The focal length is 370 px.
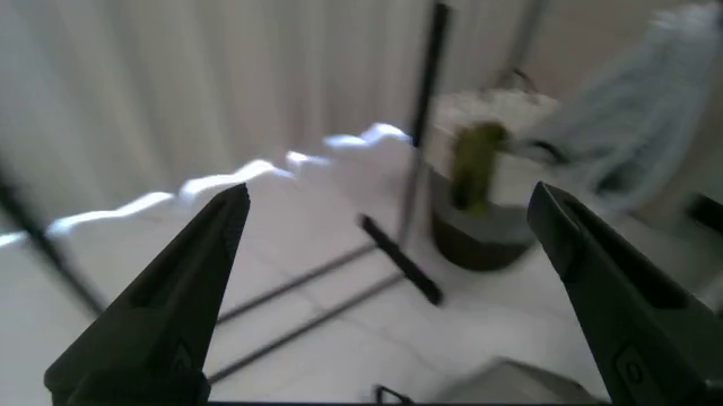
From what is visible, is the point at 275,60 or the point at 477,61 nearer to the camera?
the point at 275,60

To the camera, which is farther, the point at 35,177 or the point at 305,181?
the point at 305,181

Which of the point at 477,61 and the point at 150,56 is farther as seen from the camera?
the point at 477,61

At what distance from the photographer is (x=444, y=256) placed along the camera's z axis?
120.0 cm

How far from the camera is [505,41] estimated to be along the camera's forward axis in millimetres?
1696

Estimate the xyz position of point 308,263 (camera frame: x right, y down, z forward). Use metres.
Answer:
(-0.158, 0.185, 1.147)

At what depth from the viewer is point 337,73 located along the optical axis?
135.5cm

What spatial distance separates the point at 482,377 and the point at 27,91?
4.226ft

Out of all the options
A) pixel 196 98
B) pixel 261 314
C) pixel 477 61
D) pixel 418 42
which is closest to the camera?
pixel 261 314

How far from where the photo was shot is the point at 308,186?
1.421 m

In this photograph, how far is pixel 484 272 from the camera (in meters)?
1.151

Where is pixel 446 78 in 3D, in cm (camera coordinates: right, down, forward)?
(39.1, -56.7, 163.2)

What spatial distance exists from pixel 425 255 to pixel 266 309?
52.7 centimetres

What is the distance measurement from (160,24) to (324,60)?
20.28 inches

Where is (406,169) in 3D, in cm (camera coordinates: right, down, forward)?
(19.4, -14.5, 152.3)

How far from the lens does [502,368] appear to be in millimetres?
673

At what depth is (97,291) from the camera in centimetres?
103.5

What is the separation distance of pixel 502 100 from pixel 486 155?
345mm

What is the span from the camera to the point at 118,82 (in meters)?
1.026

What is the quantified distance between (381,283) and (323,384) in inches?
13.09

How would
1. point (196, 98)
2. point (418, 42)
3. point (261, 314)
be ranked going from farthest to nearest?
point (418, 42)
point (196, 98)
point (261, 314)

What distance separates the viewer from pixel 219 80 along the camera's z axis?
1159 millimetres

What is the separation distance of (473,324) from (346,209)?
582 millimetres
